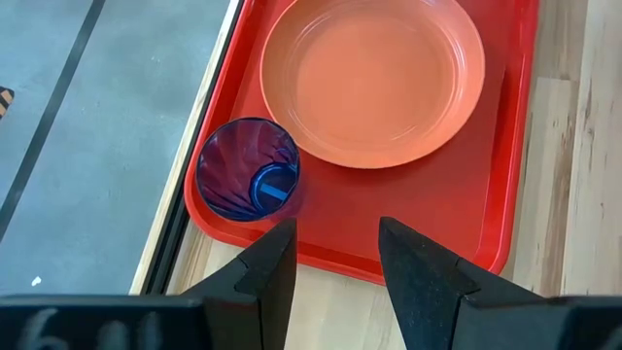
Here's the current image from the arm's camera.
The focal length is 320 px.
What is the depth separation between the cup at (247, 182) and the spot at (112, 23), the farther of the two in cm? (Use "None" if it's out of view.) -> 121.5 cm.
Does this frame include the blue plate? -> No.
